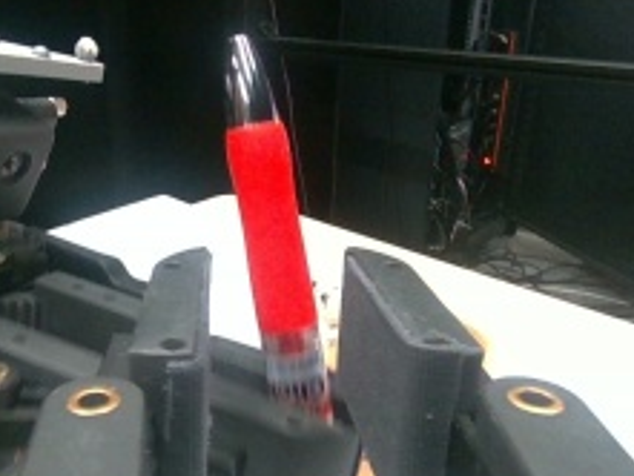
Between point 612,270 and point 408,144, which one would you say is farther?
point 612,270

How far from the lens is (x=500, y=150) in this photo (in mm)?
2154

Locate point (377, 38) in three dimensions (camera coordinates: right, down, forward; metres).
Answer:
(0.130, -0.459, 1.496)

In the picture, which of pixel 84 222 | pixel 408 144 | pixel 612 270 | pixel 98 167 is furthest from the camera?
pixel 612 270

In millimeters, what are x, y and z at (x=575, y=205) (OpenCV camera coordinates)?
(736, -93, 1970)

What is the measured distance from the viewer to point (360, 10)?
1.454 meters

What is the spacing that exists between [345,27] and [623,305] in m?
1.149

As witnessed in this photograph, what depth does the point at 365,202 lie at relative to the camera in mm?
1700

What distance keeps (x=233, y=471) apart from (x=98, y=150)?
4.255 feet

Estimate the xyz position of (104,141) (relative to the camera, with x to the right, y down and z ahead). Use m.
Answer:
(-0.463, -0.211, 1.313)

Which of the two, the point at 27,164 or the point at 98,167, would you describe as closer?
the point at 27,164

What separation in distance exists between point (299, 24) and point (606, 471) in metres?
1.495

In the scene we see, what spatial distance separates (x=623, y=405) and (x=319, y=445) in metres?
0.339

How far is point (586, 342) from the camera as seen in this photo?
1.610 ft

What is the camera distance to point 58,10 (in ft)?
3.855

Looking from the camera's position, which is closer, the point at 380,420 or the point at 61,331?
the point at 380,420

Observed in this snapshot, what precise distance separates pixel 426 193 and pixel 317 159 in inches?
12.26

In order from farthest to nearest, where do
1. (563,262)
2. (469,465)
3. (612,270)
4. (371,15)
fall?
1. (563,262)
2. (612,270)
3. (371,15)
4. (469,465)

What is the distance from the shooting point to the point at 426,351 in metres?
0.074

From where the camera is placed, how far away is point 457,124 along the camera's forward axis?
202.1 centimetres

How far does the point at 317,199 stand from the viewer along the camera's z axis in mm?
1662

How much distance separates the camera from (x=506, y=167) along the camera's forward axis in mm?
2180

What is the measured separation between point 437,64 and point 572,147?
851 mm
